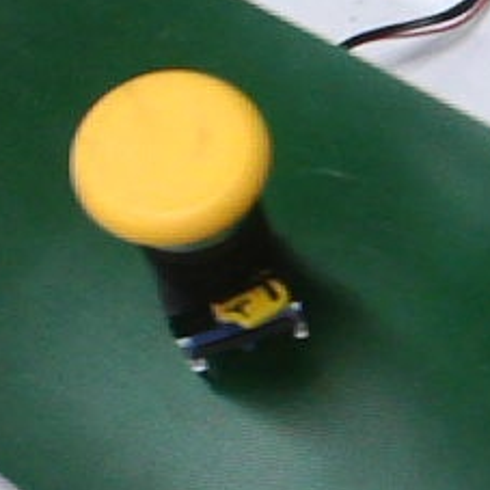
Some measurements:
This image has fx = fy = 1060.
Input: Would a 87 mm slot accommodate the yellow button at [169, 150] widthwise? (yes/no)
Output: yes
